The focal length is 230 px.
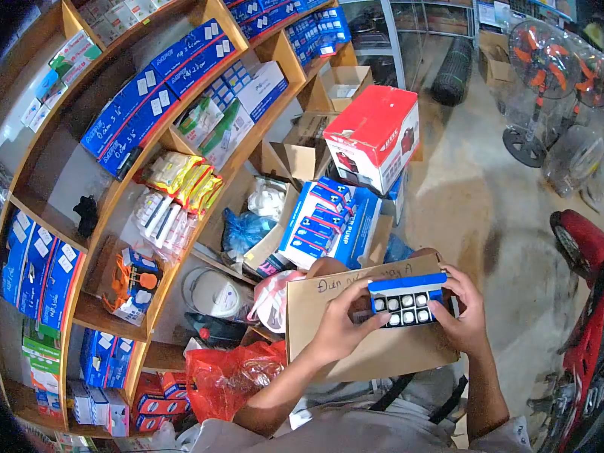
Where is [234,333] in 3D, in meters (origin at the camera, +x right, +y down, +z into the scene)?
(-0.316, 0.487, 0.954)

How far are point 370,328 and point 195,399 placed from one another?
86.5 cm

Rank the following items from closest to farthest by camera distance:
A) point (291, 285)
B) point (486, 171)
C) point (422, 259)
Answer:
point (422, 259)
point (291, 285)
point (486, 171)

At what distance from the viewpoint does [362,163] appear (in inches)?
31.30

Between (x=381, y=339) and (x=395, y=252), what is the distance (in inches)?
26.20

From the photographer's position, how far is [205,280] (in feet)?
2.959

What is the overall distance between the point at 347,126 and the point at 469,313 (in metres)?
0.721

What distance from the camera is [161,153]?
2.134ft

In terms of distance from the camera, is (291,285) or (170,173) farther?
(170,173)

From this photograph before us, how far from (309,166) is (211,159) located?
402 mm

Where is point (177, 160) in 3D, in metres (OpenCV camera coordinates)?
(-0.378, -0.198, 0.610)

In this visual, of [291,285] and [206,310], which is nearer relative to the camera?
[291,285]

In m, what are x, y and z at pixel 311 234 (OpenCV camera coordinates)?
(0.030, 0.025, 0.774)

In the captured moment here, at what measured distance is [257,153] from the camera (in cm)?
103.0

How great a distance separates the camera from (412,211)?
3.687 ft

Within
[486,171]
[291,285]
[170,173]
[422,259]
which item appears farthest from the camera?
[486,171]

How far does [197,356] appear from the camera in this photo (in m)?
0.761

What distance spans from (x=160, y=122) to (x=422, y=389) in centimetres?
91.9

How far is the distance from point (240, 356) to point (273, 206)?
2.176 ft

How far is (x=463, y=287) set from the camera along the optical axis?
0.860 ft

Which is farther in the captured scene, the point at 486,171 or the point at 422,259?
the point at 486,171

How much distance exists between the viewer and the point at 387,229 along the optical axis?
36.27 inches

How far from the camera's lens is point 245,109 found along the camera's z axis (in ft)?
2.639
